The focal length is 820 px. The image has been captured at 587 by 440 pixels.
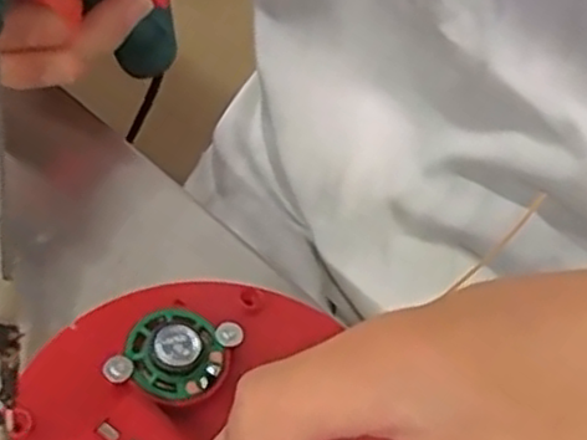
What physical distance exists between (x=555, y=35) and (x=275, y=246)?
14.9 centimetres

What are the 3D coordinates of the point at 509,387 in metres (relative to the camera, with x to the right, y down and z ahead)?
(0.041, 0.032, 0.165)

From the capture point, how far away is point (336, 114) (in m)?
0.38

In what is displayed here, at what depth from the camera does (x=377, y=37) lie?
37.0cm

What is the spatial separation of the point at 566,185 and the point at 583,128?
0.02 metres

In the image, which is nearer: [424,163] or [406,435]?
[406,435]

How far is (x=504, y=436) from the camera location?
0.525 ft

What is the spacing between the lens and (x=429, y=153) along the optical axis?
14.07 inches

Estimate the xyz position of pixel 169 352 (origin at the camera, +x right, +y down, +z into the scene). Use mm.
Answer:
(-35, 38, 230)

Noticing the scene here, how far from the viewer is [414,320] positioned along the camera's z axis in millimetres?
182

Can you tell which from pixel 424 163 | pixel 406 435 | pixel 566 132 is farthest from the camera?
pixel 424 163

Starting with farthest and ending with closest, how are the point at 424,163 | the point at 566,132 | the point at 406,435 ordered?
the point at 424,163
the point at 566,132
the point at 406,435

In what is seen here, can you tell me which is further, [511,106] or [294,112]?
[294,112]

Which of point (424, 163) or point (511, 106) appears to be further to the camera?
point (424, 163)

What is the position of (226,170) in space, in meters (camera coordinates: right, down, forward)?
(-0.035, -0.025, 0.420)

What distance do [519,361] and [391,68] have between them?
0.22 meters

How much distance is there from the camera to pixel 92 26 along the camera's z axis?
0.27 m

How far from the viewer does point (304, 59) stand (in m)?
0.39

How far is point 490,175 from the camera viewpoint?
0.34 meters

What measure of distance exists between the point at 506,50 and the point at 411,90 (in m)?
0.06

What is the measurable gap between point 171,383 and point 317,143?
17.4cm

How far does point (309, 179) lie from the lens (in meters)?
0.37

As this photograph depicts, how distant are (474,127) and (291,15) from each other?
108mm
